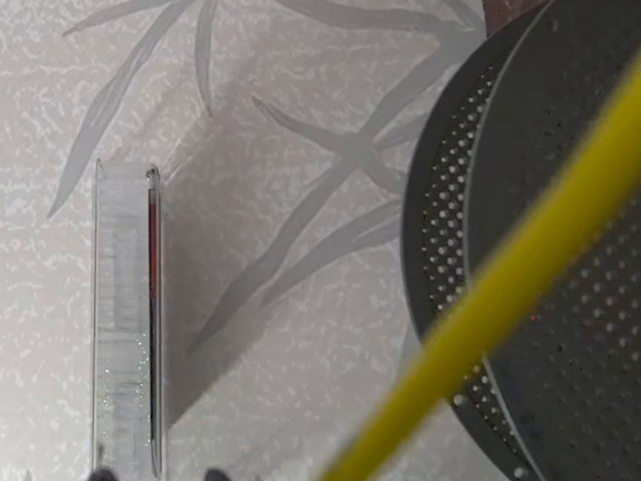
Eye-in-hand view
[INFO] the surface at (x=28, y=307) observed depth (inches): 25.3
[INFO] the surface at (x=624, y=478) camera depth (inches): 8.3
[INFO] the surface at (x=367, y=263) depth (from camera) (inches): 27.5
